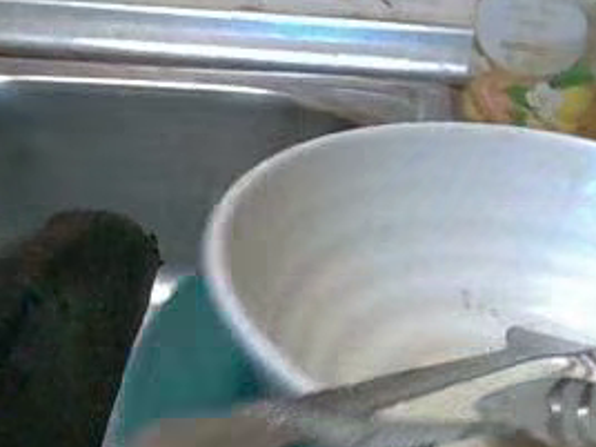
Operator: Give me the depth of point [174, 319].
A: 0.254 m B: 0.108 m C: 0.166 m D: 0.389 m
Robot: A
Operator: Give me the depth of point [265, 361].
A: 0.172 m B: 0.257 m
Robot: A
Operator: Give me the depth of point [545, 96].
A: 0.770 m B: 0.457 m
Robot: B
Operator: Give me the depth of point [339, 45].
A: 0.321 m B: 0.576 m C: 0.179 m
Robot: B
Operator: Give me the depth of point [34, 325].
A: 0.309 m B: 0.623 m C: 0.076 m D: 0.153 m
Robot: C
Operator: Give me the depth of point [439, 174].
A: 0.274 m B: 0.134 m
Robot: A
Operator: From the camera, how far is point [501, 63]?
A: 0.469 m B: 0.330 m
Robot: A
Operator: how far apart point [545, 96] and point [339, 45]
A: 0.081 m B: 0.165 m
Robot: B
